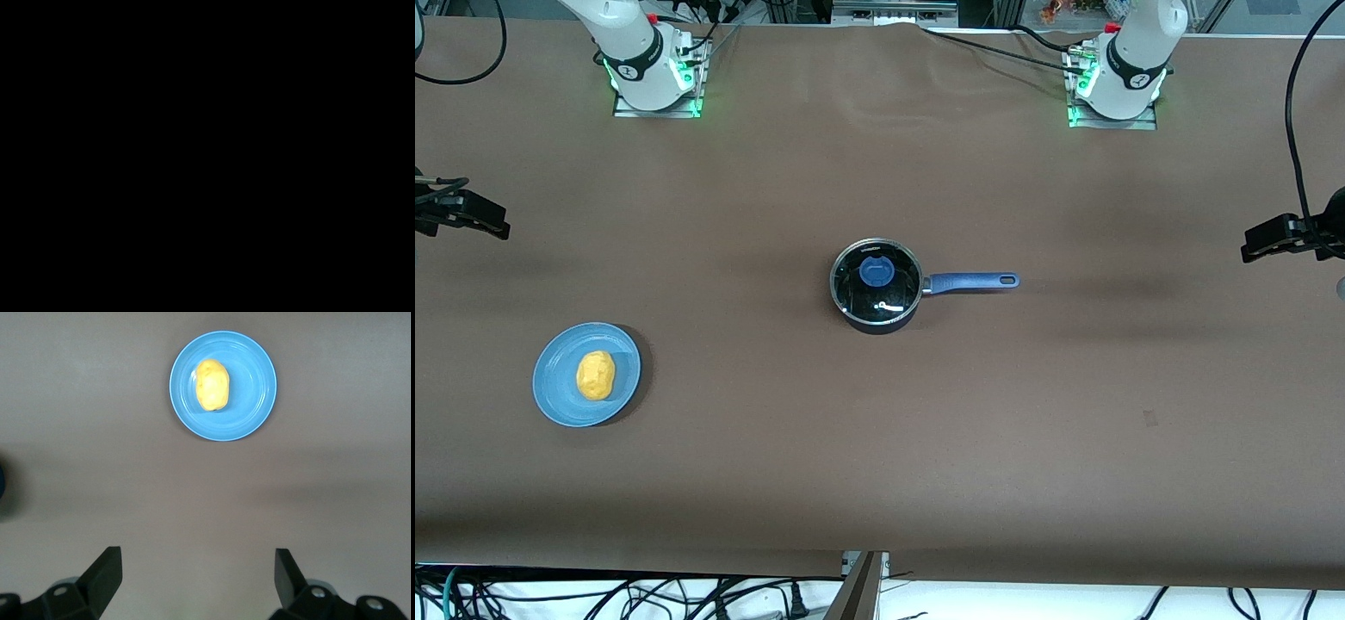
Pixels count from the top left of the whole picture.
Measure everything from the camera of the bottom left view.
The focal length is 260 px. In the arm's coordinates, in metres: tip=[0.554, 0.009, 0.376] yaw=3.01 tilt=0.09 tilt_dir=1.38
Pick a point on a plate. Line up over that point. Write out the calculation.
Plate: pixel (253, 410)
Spot straight below the gripper: (211, 450)
Offset right in the image ≈ 0.083 m
Offset up in the image ≈ 0.080 m
Image right, in the arm's axes = (cos(yaw), sin(yaw)) = (cos(3.01), sin(3.01)) = (-0.991, 0.131)
Image up, in the arm's axes = (-sin(yaw), cos(yaw)) = (-0.131, -0.991)
Move = offset right * image right + offset up * image up = 0.083 * (-0.991, 0.131) + 0.080 * (-0.131, -0.991) = (-0.093, -0.068) m
Goal = tip + move = (0.554, 0.009) + (-0.093, -0.068) = (0.461, -0.059) m
Distance to move = sqrt((-0.093)^2 + (-0.068)^2) = 0.115 m
Lined up already (within 0.02 m)? 0.115 >= 0.02, so no
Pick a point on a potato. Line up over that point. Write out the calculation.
Potato: pixel (212, 385)
Spot straight below the gripper: (211, 450)
Offset right in the image ≈ 0.006 m
Offset up in the image ≈ 0.126 m
Image right, in the arm's axes = (cos(yaw), sin(yaw)) = (cos(3.01), sin(3.01)) = (-0.991, 0.131)
Image up, in the arm's axes = (-sin(yaw), cos(yaw)) = (-0.131, -0.991)
Move = offset right * image right + offset up * image up = 0.006 * (-0.991, 0.131) + 0.126 * (-0.131, -0.991) = (-0.022, -0.124) m
Goal = tip + move = (0.554, 0.009) + (-0.022, -0.124) = (0.532, -0.115) m
Distance to move = sqrt((-0.022)^2 + (-0.124)^2) = 0.126 m
Lined up already (within 0.02 m)? 0.126 >= 0.02, so no
